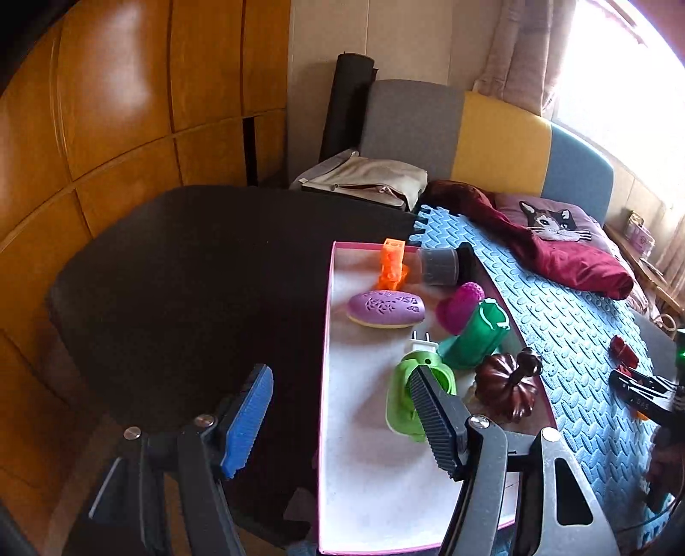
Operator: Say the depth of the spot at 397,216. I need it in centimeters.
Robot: 45.9 cm
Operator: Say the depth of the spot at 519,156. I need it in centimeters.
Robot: 70.6 cm
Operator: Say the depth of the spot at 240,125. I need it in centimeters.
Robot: 87.6 cm
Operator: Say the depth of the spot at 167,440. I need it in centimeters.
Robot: 6.4 cm
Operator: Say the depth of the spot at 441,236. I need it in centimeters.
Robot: 39.6 cm
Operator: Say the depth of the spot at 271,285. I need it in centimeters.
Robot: 31.2 cm
